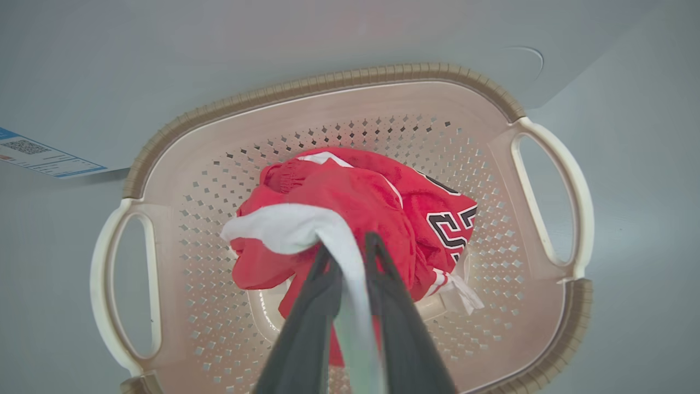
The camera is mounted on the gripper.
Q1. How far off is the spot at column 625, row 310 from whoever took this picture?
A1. 13.9 inches

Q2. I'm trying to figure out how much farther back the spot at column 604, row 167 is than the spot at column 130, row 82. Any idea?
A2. 8.6 inches

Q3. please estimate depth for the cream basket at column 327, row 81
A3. 7.2 inches

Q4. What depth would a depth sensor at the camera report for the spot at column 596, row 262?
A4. 13.9 inches

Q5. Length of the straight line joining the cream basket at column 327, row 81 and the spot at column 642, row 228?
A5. 20.2 inches

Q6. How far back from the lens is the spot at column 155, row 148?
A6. 7.0 inches

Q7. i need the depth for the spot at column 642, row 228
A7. 15.0 inches

